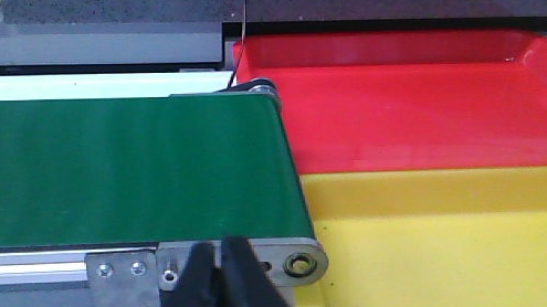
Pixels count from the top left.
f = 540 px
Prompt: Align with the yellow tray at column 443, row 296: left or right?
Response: right

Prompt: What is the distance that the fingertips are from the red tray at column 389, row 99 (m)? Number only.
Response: 0.445

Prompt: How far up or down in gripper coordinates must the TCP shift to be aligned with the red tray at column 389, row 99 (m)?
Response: down by 0.082

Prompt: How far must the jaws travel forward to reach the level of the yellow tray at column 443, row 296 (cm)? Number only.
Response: 16.6

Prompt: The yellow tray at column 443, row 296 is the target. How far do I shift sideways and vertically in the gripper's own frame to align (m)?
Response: right by 0.127 / down by 0.127

